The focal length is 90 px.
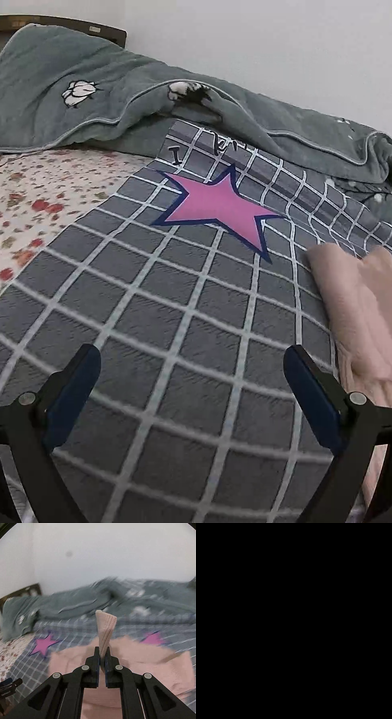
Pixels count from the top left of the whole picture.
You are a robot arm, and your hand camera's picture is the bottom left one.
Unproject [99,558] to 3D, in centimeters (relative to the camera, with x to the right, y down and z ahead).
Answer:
(0.9, -51.4, 63.5)

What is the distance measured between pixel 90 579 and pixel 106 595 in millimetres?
426

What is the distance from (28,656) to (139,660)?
1.430 feet

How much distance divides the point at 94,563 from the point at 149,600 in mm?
563

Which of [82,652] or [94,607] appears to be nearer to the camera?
[82,652]

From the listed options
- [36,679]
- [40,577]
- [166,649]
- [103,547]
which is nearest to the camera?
[36,679]

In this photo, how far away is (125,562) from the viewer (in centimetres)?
60.0

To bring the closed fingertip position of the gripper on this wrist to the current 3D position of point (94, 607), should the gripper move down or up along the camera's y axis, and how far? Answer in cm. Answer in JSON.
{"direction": "up", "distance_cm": 10.3}

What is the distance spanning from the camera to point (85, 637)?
0.387 metres

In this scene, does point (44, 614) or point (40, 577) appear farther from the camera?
point (40, 577)

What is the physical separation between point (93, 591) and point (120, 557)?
436 millimetres

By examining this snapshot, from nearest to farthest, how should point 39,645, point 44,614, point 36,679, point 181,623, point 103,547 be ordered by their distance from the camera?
1. point 36,679
2. point 181,623
3. point 39,645
4. point 44,614
5. point 103,547

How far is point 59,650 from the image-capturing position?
1.054 ft

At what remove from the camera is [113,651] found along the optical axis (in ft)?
0.916

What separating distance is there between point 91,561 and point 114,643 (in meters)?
0.688

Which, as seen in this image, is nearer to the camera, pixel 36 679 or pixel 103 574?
pixel 36 679

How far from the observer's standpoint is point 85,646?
0.330 metres

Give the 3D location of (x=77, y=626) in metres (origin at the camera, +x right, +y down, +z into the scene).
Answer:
(-0.086, 0.024, 0.392)

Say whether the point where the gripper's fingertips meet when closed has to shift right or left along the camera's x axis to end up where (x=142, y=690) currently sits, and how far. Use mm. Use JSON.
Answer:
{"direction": "right", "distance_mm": 27}

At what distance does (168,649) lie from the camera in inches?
9.17

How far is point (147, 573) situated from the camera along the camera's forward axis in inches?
22.91

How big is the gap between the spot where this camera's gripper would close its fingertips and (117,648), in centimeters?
17.2

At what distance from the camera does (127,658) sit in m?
0.243

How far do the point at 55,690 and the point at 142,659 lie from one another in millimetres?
250

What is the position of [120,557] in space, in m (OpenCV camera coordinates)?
(0.167, -0.499, 0.589)

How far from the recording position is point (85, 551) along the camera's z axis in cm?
63.1

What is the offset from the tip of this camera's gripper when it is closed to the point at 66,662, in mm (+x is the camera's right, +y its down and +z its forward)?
(-108, 85, 129)
